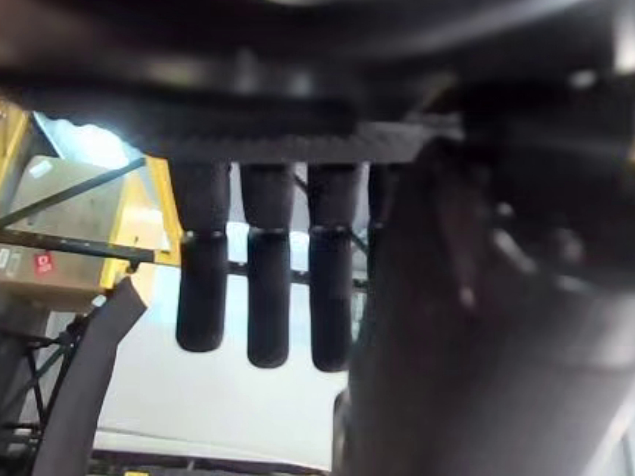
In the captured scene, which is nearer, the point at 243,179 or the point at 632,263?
the point at 632,263

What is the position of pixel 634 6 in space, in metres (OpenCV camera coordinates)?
(0.029, -0.021, 0.042)

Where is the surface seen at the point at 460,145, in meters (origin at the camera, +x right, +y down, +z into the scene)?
(0.015, -0.010, 0.046)

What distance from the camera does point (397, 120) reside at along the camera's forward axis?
0.169 feet

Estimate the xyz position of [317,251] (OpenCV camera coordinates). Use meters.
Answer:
(0.000, 0.005, 0.143)

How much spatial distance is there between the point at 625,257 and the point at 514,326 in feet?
0.036

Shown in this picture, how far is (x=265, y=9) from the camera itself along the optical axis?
0.043 meters

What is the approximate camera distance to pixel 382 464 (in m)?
0.061

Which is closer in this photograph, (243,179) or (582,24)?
(582,24)

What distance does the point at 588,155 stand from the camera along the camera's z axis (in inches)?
1.76

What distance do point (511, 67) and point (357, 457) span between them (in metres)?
0.057

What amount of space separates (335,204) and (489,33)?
0.089 m

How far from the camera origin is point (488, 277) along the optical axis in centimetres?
4.2

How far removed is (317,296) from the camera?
0.482 feet

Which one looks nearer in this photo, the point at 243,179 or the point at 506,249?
the point at 506,249

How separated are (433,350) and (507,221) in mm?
16

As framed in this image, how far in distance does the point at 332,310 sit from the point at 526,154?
10.6cm

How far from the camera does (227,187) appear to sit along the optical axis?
12.4 cm

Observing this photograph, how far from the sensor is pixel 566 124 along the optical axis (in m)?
0.046

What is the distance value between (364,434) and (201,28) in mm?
56

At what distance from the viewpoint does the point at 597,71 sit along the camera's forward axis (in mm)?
46
